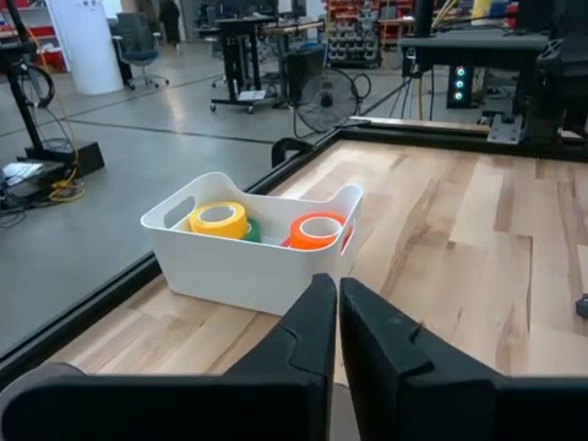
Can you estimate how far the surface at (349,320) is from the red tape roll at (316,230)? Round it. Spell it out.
Thirty-two centimetres
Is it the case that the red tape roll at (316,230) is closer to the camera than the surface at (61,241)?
Yes
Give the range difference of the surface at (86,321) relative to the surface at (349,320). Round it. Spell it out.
Twenty-eight centimetres
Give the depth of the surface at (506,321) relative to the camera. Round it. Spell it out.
Thirty-four centimetres
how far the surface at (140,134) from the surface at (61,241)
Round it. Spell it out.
One hundred ninety-eight centimetres
